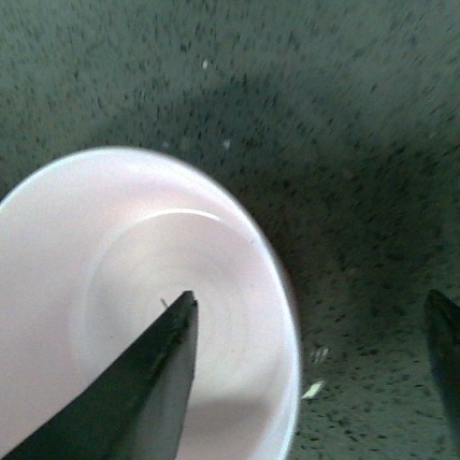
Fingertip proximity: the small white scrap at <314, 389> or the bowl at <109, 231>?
The small white scrap is the closer one.
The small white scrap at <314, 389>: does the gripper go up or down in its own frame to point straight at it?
Move down.
